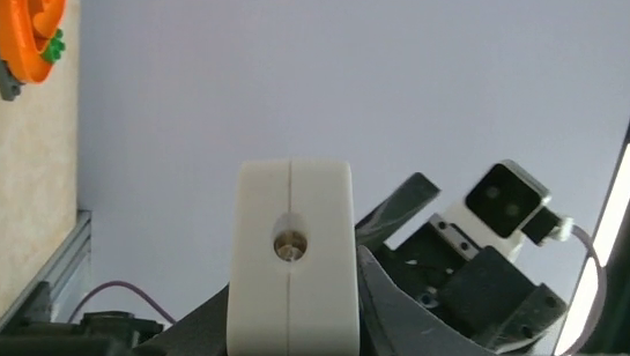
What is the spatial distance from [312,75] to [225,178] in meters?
0.222

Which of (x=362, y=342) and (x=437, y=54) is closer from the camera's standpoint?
(x=362, y=342)

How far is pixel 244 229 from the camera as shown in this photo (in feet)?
0.276

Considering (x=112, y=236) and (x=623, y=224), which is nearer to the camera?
(x=112, y=236)

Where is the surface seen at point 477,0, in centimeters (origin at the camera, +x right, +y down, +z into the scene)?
(26.1, -28.3, 80.3)

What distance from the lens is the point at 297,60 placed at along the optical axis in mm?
794

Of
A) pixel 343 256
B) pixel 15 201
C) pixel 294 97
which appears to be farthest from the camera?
pixel 294 97

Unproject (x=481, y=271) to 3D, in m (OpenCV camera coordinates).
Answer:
(0.106, 0.059, 0.317)

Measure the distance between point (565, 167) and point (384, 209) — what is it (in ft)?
2.431

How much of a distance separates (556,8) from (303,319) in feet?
2.944

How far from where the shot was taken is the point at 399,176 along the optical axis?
0.875 metres

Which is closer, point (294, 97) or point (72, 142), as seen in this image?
point (72, 142)

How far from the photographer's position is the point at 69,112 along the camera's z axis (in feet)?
2.246

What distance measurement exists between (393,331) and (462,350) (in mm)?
12

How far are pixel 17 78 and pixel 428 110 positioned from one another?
0.606 metres

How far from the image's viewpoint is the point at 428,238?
344 millimetres

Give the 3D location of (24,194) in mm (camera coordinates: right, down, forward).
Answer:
(-323, 19, 550)

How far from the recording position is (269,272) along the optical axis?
0.081 m

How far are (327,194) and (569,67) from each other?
2.966 ft

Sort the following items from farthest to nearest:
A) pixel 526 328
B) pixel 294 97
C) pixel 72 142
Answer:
pixel 294 97 → pixel 72 142 → pixel 526 328

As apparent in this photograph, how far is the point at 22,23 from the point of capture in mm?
439

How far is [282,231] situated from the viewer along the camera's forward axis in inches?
3.37

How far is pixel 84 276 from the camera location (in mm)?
820
